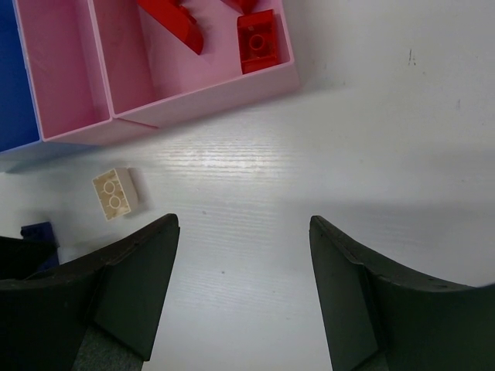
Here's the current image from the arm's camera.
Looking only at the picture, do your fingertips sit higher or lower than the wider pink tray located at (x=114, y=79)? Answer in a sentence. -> The fingertips are lower in the picture.
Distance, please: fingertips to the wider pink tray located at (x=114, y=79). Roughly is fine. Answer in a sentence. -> From the end effector fingertips to the wider pink tray located at (x=114, y=79) it is 7 in.
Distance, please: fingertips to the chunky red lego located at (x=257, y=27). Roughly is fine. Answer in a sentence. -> From the end effector fingertips to the chunky red lego located at (x=257, y=27) it is 7 in.
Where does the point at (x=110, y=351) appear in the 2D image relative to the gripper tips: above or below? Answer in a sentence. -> In the 2D image, the point at (x=110, y=351) is below the gripper tips.
